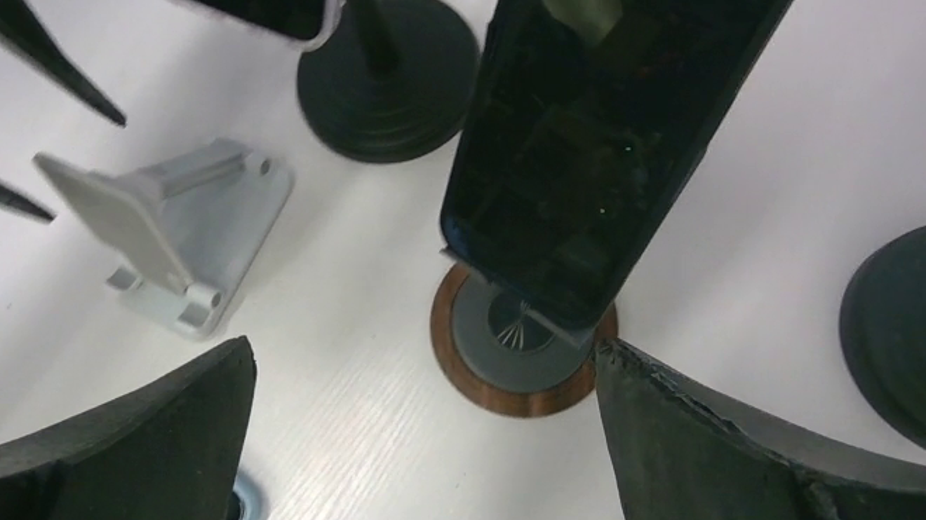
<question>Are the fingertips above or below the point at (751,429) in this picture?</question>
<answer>above</answer>
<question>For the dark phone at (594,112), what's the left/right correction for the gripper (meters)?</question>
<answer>right 0.052 m</answer>
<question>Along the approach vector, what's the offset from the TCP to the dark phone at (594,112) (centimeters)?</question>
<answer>7.5 cm</answer>
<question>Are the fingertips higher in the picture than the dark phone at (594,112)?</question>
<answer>no</answer>
